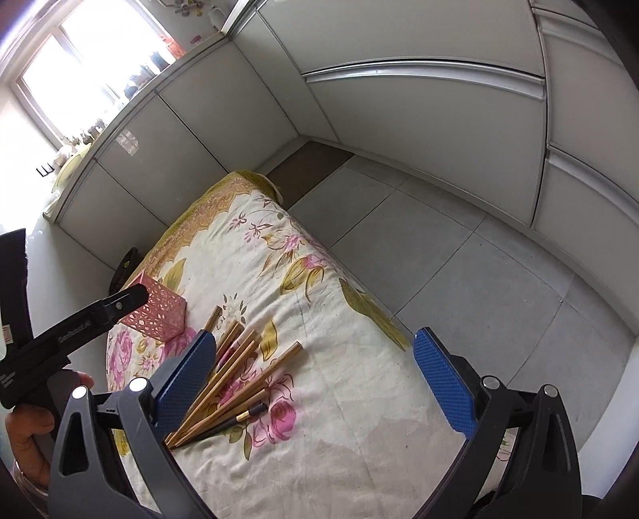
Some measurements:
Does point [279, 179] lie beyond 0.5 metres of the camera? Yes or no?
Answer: yes
